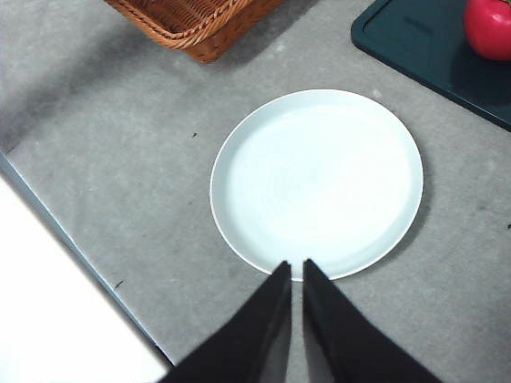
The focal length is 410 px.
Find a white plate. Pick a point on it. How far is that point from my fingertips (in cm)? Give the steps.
Where the fingertips would meet: at (298, 273), depth ≈ 12.3 cm
White plate: at (317, 176), depth ≈ 37.3 cm
Forward = object depth - fingertip depth = 37.3 - 12.3 = 25.0 cm
Right of the fingertips ≈ 1.9 cm
Down from the fingertips ≈ -2.8 cm
Distance = sqrt(forward^2 + right^2 + down^2) = sqrt(25.0^2 + 1.9^2 + (-2.8)^2) = 25.2 cm
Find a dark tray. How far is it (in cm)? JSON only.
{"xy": [410, 29], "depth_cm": 43.3}
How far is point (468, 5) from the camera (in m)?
0.371
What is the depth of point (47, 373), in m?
0.338
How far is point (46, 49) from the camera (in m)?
0.527
